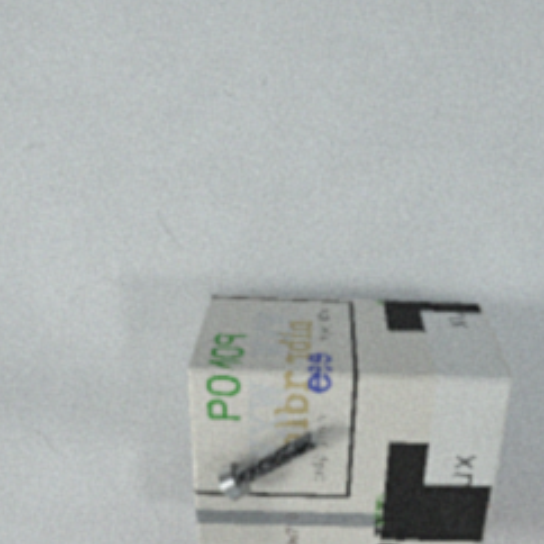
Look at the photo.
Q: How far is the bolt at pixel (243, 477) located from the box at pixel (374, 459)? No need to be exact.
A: 3 centimeters
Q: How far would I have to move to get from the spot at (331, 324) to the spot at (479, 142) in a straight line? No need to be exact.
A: 5 centimeters
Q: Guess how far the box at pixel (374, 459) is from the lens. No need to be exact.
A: 16 centimeters
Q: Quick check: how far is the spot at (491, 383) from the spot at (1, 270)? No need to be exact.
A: 12 centimeters
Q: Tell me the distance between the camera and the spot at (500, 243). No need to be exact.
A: 18 centimeters
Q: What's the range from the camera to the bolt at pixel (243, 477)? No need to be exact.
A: 16 centimeters
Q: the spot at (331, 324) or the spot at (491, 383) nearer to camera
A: the spot at (491, 383)
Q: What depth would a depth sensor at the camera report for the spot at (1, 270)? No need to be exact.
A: 19 centimeters
